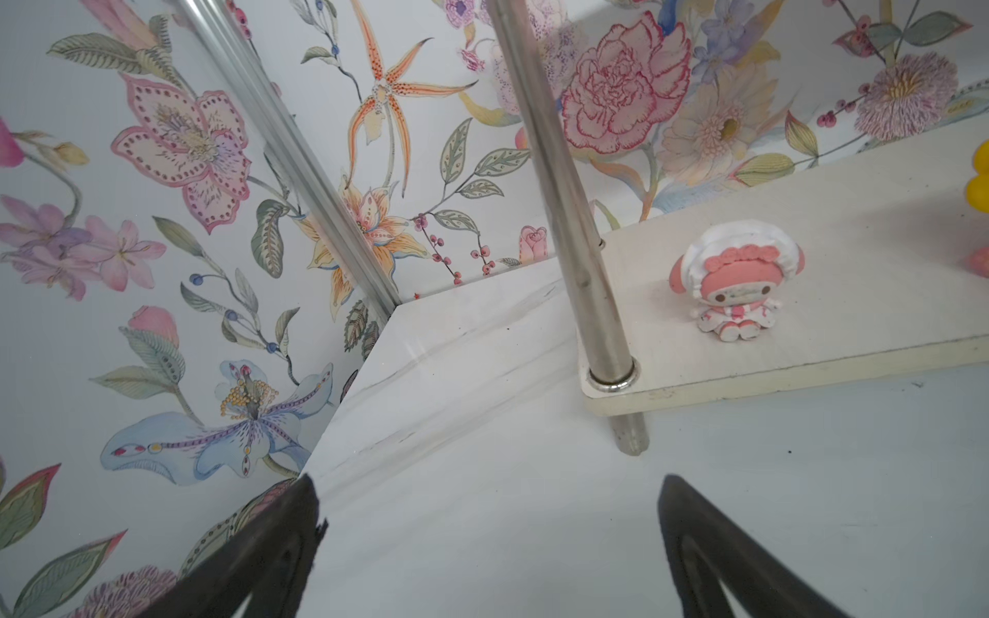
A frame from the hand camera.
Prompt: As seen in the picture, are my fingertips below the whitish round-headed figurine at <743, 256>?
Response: Yes.

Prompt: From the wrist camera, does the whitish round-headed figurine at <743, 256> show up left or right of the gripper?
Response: Right.

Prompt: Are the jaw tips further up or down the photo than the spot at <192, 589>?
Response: Up.

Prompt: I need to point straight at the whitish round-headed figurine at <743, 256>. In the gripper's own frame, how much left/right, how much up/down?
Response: 12.3 centimetres right, 3.0 centimetres up.

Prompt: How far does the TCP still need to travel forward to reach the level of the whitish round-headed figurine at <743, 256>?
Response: 9.7 centimetres.

